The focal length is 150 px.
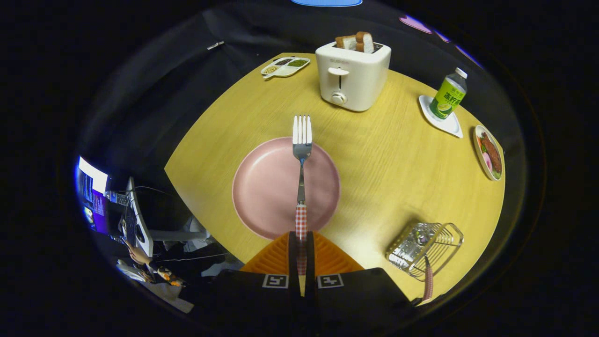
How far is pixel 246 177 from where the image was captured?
0.936 ft

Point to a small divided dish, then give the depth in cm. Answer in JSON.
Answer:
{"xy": [284, 67], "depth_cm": 42.8}

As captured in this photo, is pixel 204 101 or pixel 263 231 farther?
pixel 204 101

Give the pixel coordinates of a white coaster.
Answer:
(441, 124)

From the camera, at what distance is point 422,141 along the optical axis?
26.2 centimetres

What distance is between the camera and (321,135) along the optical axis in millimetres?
308

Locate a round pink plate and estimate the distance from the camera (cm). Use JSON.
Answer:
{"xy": [262, 186], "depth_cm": 28.0}

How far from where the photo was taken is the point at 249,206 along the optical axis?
0.887 ft

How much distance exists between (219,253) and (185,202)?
84.3 centimetres

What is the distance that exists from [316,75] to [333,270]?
0.540 metres

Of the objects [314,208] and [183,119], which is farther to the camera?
[183,119]

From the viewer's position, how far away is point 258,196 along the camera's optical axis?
27.6 cm

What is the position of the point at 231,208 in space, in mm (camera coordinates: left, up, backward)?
(148, -80, -287)

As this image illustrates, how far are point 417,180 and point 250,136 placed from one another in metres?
0.382

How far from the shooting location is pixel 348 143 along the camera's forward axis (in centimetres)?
29.1

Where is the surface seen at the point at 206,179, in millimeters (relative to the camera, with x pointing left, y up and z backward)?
(239, -12, -323)

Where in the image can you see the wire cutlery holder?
(423, 248)

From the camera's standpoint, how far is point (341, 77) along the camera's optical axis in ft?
0.742

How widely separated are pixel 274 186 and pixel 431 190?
311mm

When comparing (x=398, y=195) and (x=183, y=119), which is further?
(x=183, y=119)

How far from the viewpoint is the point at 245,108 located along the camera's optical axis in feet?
1.251

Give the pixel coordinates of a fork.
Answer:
(302, 159)

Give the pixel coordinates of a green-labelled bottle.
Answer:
(449,95)
